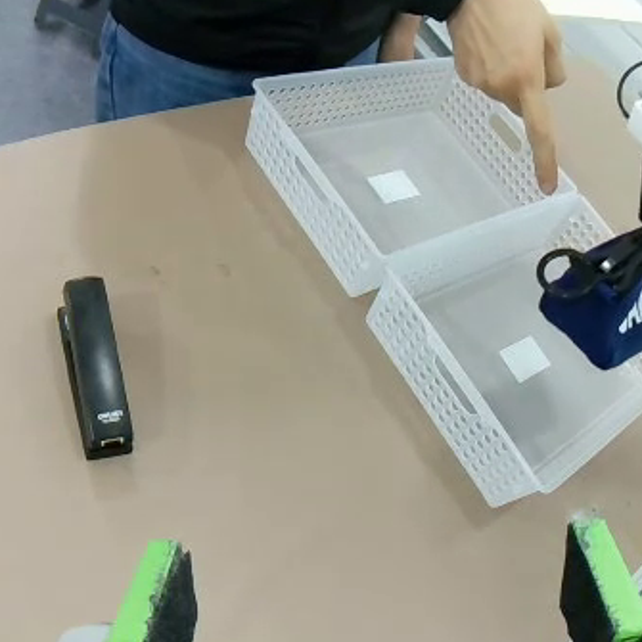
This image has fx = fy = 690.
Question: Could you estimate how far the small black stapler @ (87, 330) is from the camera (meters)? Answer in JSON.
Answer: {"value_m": 0.426}

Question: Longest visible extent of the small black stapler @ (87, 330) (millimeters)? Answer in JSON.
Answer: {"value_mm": 118}

